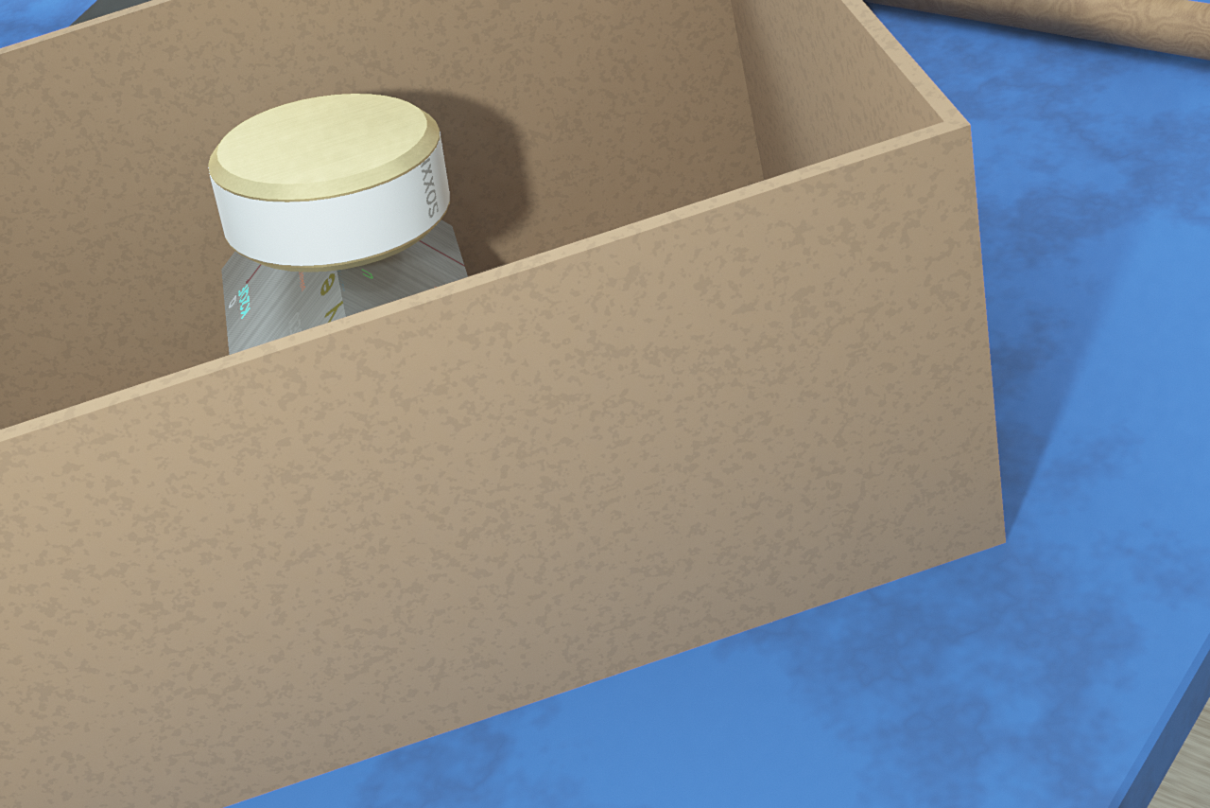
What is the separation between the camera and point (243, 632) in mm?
501

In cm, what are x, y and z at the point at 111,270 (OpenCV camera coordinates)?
(-21.4, -5.8, 70.1)

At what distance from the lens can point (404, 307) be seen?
44.4cm

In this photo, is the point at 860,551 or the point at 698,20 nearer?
the point at 860,551

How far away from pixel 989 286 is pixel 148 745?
0.37m

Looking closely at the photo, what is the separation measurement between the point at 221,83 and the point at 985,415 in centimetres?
34.1

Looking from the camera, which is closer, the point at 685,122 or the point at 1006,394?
the point at 1006,394

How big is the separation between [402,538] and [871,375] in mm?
152

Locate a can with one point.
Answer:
[330, 182]

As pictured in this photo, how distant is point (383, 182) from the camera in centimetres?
56.4

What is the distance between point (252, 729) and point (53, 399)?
0.885 feet

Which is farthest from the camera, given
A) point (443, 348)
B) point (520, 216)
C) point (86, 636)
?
point (520, 216)

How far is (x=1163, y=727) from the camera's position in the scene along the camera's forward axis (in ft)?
1.61

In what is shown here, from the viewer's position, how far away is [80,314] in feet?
2.33

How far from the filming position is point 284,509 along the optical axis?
1.559 ft

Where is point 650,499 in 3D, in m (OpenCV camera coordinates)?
(0.014, 0.030, 0.507)

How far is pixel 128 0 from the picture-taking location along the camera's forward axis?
105.5 cm

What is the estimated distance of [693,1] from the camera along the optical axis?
689 mm
